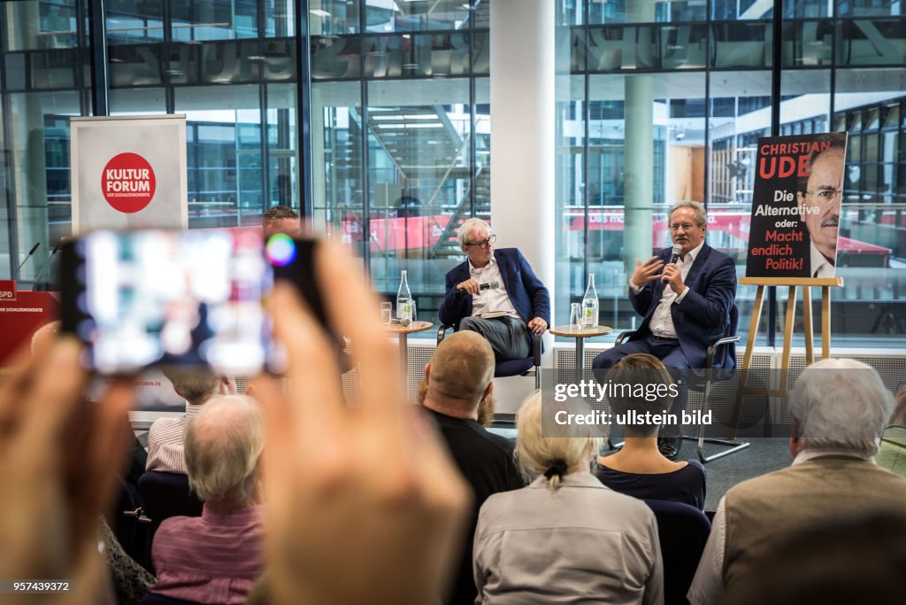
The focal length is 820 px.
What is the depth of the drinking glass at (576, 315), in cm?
516.0
